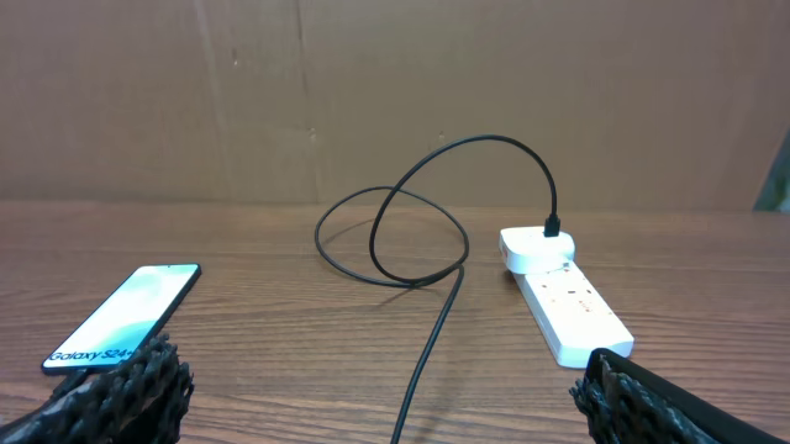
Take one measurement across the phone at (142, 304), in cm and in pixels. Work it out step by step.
True size ~ 15.3 cm
Edges: (79, 368), (183, 264)
Size in the image = sqrt((183 - 79)**2 + (368 - 264)**2) = 147 px
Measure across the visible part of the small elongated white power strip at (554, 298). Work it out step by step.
True size ~ 6.6 cm
Edges: (530, 312), (587, 280)
Size in the image = sqrt((587 - 530)**2 + (312 - 280)**2) = 65 px
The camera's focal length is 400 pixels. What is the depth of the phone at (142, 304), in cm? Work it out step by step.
Distance from the camera = focal length * true size / size in the image = 400 * 15.3 / 147 = 41.6 cm
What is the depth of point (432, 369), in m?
0.331
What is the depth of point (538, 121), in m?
0.566
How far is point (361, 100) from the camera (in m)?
0.578
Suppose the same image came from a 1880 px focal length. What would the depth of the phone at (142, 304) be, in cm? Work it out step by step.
Distance from the camera = focal length * true size / size in the image = 1880 * 15.3 / 147 = 195.7 cm
